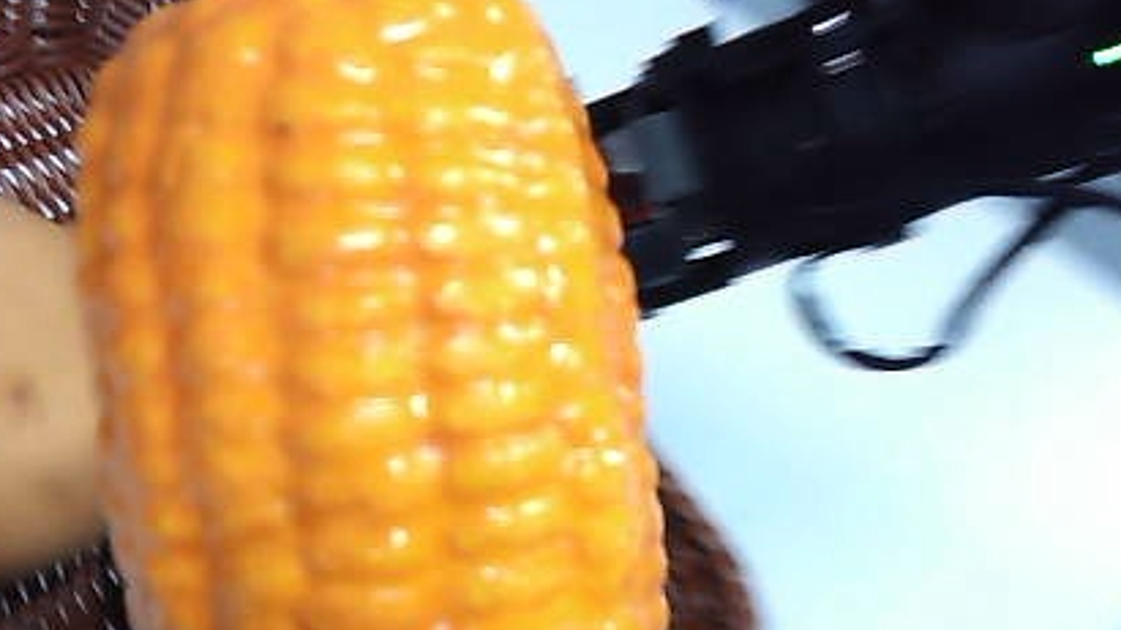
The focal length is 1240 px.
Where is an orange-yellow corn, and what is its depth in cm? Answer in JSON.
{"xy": [369, 500], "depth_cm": 8.8}
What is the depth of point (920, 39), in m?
0.275
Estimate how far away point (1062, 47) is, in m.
0.267
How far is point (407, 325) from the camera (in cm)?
8.8
